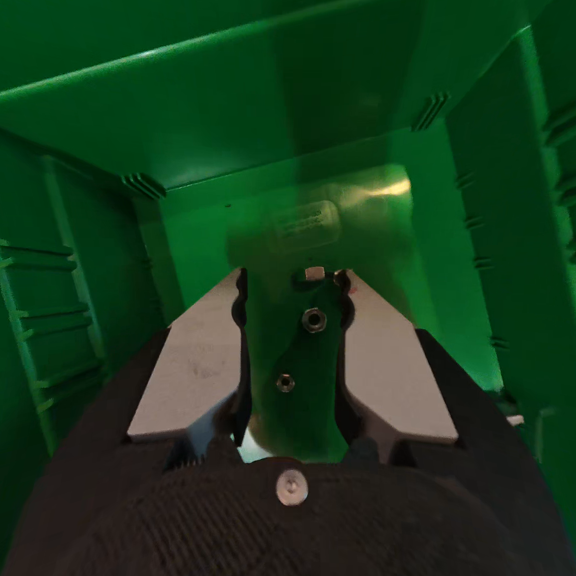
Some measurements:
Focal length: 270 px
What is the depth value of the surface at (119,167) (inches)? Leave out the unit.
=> 5.2
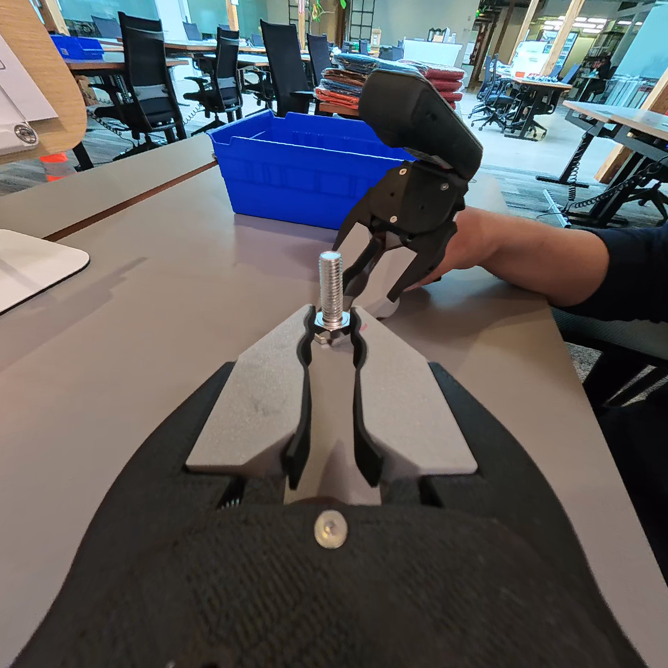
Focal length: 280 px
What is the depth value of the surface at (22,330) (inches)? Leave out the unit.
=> 9.4
